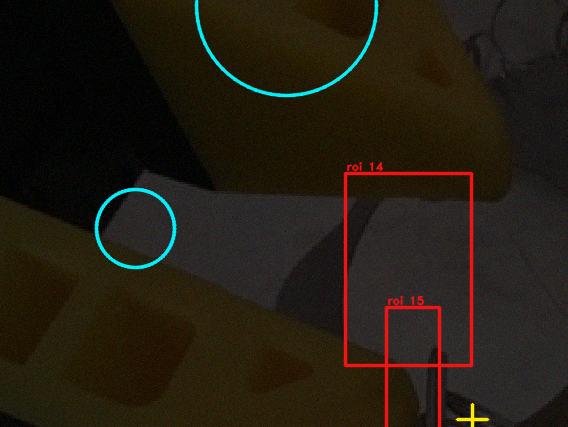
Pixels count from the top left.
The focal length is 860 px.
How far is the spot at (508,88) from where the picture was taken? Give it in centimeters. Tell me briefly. The distance between the lens and the spot at (508,88) is 22.6 cm.
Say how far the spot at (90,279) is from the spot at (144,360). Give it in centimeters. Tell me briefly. The straight-line distance between the spot at (90,279) and the spot at (144,360) is 1.1 cm.
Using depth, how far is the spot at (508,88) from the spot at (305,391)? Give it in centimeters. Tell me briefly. Measured in 3D, the distance from the spot at (508,88) to the spot at (305,391) is 15.8 cm.
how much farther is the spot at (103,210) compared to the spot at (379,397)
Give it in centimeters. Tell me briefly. Measured from the camera, the spot at (103,210) sits behind the spot at (379,397) by 7.1 cm.
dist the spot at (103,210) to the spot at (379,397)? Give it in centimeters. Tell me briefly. distance from the spot at (103,210) to the spot at (379,397) is roughly 8.5 cm
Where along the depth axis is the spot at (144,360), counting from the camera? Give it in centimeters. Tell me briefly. Looking through the camera, the spot at (144,360) is about 9.6 cm away.
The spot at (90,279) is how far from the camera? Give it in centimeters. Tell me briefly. The distance from the camera to the spot at (90,279) is 9.2 cm.
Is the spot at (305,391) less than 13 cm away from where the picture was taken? yes
